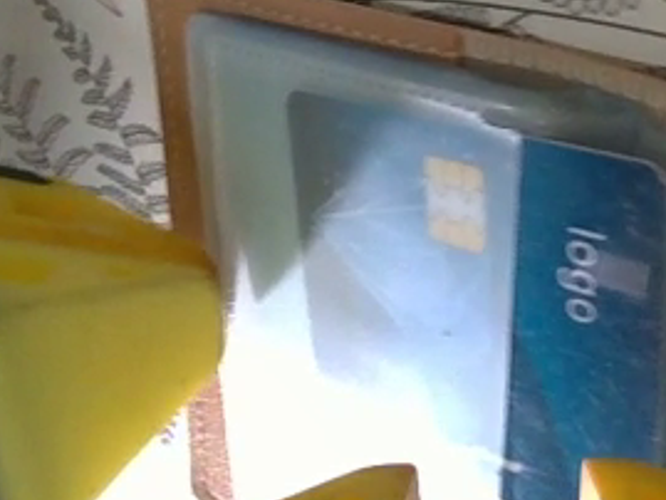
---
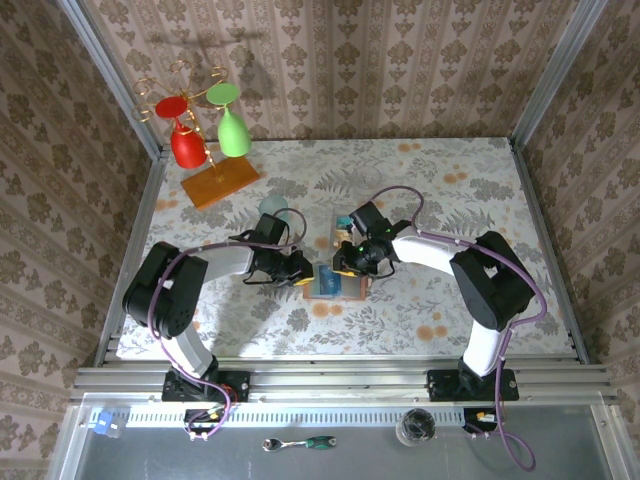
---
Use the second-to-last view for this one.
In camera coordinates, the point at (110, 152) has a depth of 19 cm.
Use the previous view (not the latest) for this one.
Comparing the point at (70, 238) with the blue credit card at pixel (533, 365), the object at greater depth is the point at (70, 238).
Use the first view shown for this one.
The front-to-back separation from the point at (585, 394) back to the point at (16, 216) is 4 cm.
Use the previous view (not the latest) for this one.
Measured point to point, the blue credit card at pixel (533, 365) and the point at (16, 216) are 8 cm apart.
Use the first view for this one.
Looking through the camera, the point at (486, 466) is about 13 cm away.
